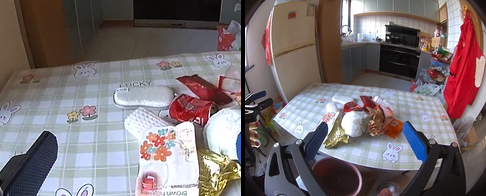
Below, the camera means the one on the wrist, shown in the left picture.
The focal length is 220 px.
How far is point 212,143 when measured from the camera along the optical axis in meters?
0.365

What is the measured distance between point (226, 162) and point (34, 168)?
0.347 meters

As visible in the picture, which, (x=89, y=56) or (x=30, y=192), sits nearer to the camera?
(x=30, y=192)

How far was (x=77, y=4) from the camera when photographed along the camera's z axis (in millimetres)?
1454

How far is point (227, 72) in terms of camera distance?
63.9cm

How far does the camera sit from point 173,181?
0.349 metres

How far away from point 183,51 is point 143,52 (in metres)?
0.340

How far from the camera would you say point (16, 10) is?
75.6 centimetres

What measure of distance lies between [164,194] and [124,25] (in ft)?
6.927

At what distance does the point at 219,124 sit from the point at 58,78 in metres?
0.507

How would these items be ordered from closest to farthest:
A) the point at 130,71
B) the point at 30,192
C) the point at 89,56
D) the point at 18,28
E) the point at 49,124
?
the point at 30,192 → the point at 49,124 → the point at 130,71 → the point at 18,28 → the point at 89,56

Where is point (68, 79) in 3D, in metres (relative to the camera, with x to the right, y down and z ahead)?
(-0.163, -0.054, 0.675)

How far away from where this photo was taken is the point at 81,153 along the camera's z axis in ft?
1.496

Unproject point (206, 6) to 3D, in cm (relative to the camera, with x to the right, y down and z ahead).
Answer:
(85.6, -90.6, 195.7)

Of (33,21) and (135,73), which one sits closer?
(135,73)

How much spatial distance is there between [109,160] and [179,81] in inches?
11.76

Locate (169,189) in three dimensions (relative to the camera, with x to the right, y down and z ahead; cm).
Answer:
(7.9, 15.7, 34.5)

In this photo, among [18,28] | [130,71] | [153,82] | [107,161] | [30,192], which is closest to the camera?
[30,192]

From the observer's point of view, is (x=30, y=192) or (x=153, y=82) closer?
(x=30, y=192)

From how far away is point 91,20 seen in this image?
5.901ft

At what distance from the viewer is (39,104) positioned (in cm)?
59.1

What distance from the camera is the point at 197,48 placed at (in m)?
1.780

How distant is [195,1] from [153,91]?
1788 millimetres
